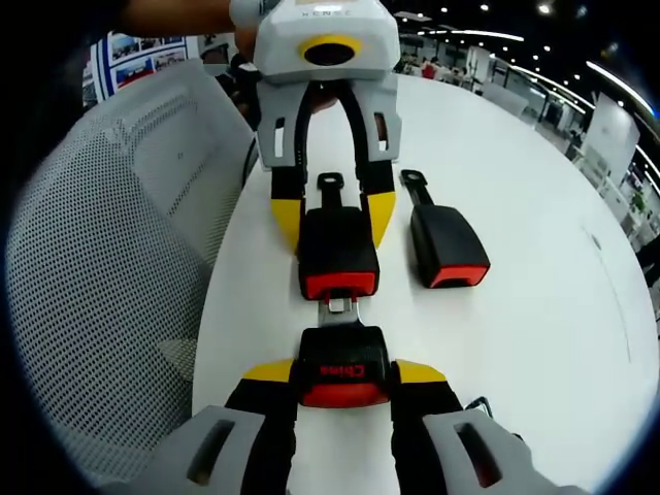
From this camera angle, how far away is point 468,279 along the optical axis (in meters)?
0.146

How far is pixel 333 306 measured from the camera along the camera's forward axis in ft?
0.468

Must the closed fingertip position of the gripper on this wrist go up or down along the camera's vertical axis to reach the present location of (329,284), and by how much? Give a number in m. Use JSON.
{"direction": "up", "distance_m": 0.043}

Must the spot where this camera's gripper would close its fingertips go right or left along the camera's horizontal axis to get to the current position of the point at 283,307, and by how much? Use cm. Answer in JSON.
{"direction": "left", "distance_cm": 4.2}

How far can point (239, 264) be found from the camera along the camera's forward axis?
0.571ft

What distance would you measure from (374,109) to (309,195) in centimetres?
12.0

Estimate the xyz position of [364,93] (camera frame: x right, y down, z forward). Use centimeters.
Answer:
(1.9, -10.8, 11.6)

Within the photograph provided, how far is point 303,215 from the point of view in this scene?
0.531 feet

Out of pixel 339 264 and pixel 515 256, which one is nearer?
pixel 339 264

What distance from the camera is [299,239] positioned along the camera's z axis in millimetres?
157

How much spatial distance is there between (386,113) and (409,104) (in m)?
0.508

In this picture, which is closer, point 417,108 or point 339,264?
point 339,264

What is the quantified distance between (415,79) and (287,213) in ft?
4.395

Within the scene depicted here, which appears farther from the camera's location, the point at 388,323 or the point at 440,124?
the point at 440,124

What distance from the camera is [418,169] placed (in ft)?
0.850

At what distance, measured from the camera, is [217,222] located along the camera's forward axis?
223 millimetres

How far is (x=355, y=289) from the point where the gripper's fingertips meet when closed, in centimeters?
4.4

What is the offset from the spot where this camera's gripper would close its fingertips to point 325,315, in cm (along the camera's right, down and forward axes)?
(-1.1, -2.2, 1.5)

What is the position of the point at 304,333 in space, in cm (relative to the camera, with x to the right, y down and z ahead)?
(-1.8, 4.6, 12.1)

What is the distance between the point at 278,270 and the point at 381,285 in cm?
8.1

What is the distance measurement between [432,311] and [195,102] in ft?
1.140

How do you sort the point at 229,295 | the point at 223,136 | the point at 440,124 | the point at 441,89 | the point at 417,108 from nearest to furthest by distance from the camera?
the point at 229,295 < the point at 223,136 < the point at 440,124 < the point at 417,108 < the point at 441,89

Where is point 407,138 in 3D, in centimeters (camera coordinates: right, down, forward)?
(12.2, -19.9, 32.2)

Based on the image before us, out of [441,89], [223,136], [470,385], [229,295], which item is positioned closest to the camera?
[470,385]

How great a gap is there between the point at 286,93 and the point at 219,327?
17.1 cm

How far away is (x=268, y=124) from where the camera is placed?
123mm

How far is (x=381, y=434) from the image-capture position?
99 mm
